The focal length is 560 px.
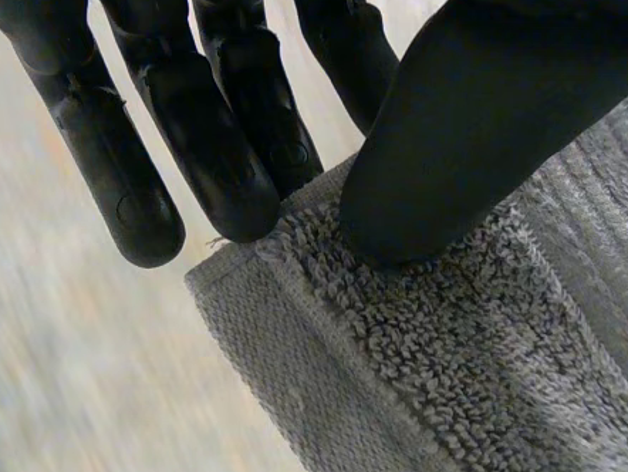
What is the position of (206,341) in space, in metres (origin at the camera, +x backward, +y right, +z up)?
(-0.686, -0.132, -0.131)

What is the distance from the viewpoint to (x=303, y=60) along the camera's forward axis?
0.745 m

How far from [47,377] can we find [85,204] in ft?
0.691

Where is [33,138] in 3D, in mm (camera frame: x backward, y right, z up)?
(-673, -340, 118)

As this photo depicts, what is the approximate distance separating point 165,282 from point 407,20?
18.95 inches

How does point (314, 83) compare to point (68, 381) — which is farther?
point (314, 83)

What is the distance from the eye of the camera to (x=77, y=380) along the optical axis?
2.143 feet

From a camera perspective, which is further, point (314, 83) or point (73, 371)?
point (314, 83)

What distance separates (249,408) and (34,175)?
1.265 ft

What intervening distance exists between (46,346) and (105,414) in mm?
107

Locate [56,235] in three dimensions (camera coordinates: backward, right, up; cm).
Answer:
(-66.7, -31.1, 0.1)

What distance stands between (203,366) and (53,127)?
34.5 cm

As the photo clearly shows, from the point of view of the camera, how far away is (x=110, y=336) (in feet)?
2.183

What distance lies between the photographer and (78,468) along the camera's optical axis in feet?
2.108

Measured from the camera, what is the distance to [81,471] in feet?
2.109

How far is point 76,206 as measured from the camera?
674mm

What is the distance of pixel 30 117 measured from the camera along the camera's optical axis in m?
0.675

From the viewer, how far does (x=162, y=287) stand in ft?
2.237

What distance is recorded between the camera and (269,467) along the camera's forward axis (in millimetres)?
680

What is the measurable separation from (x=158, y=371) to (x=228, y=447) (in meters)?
0.125
